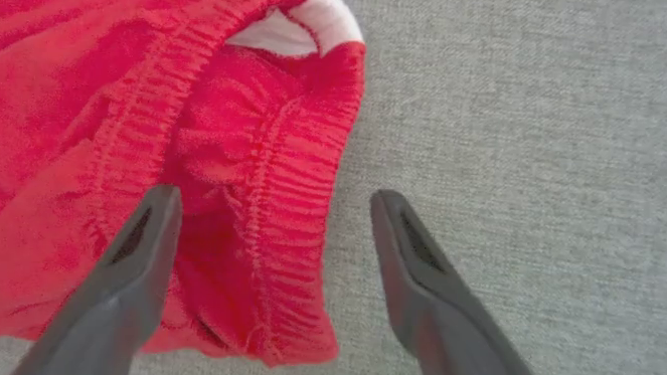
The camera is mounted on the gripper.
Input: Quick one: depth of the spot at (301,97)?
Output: It's roughly 12.7 centimetres from the lens.
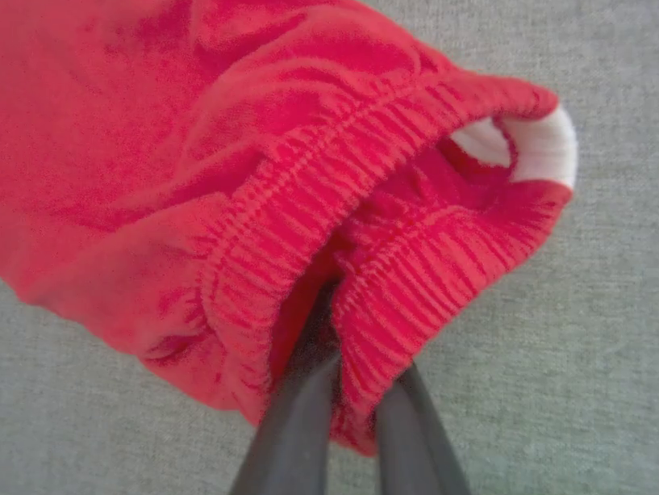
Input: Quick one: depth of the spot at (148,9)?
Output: It's roughly 14.2 centimetres from the lens.
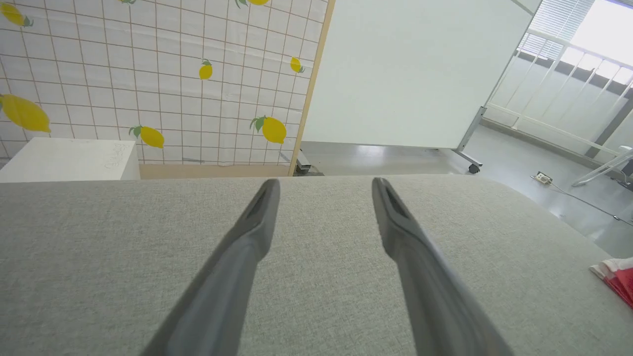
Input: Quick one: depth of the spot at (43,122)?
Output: It's roughly 54.3 centimetres from the lens.
